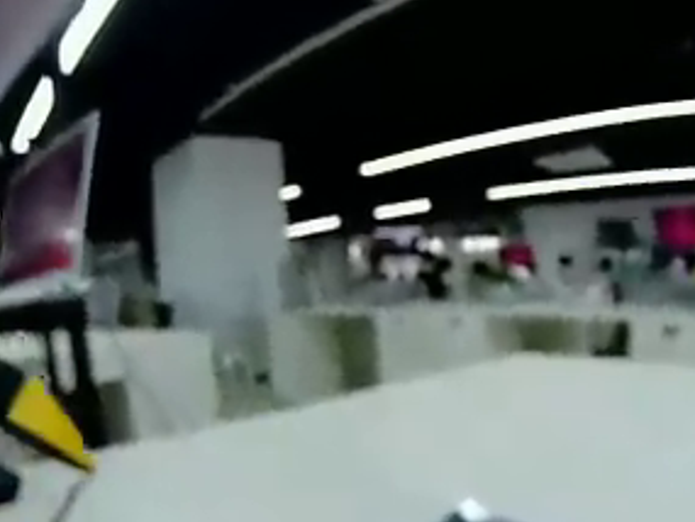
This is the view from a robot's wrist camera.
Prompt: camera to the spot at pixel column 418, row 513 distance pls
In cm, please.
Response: Roughly 29.1 centimetres

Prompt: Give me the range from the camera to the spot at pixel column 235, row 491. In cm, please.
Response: Roughly 34.4 centimetres

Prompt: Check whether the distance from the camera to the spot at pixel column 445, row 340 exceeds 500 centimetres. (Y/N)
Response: N

